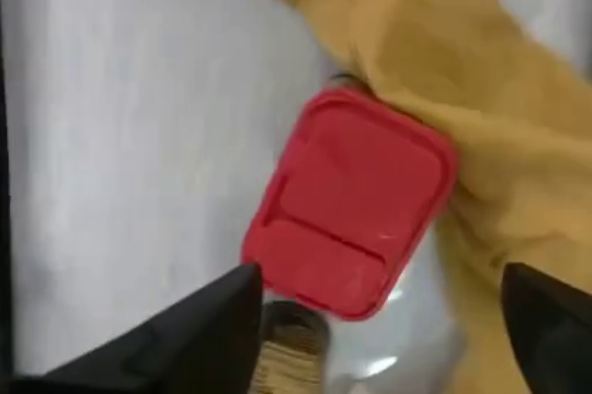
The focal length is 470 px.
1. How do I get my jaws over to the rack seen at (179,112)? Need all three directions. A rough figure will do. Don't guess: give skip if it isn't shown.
skip
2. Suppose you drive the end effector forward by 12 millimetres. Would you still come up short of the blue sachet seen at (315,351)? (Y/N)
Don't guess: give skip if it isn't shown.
skip
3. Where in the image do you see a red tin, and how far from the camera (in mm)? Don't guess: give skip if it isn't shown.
(349,202), 126 millimetres
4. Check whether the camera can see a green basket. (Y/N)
N
